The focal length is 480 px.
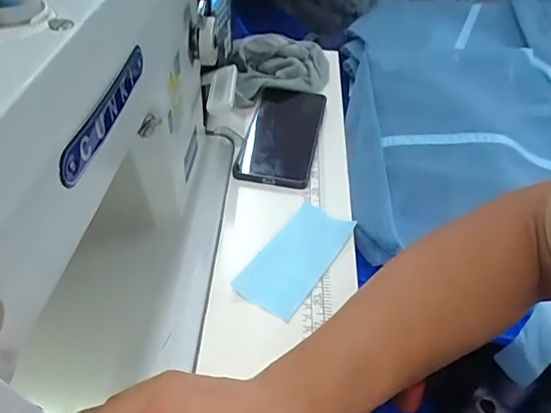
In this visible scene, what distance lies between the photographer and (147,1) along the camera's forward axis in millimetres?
309

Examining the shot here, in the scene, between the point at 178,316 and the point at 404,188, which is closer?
the point at 178,316

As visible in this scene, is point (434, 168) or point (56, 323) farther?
point (434, 168)

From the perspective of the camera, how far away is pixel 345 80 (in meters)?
0.964

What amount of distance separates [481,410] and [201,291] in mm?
785

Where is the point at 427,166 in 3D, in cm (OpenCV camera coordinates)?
(23.6, -6.2, 74.7)

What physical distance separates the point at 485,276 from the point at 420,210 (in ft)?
1.448

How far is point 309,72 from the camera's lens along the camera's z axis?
0.600 meters

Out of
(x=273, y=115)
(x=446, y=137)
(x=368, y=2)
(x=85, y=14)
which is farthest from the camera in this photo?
(x=368, y=2)

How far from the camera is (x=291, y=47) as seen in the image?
2.028 feet

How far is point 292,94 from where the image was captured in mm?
598

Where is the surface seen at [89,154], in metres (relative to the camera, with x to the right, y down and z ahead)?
(-0.089, -0.025, 0.231)

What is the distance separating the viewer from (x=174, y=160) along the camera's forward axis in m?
0.411

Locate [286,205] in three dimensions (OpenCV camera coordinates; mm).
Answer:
(11, -1, 483)

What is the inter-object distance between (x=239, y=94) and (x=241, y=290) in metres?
0.274

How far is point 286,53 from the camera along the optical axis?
62.1 cm

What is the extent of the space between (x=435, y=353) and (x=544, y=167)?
0.634 meters

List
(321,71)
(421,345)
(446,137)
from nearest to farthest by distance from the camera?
(421,345), (321,71), (446,137)

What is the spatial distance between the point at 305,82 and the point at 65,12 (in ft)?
1.261

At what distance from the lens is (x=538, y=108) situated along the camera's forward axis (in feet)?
3.149

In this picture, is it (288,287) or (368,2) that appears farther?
(368,2)

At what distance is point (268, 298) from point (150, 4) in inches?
9.09

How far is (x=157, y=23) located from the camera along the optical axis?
328 millimetres
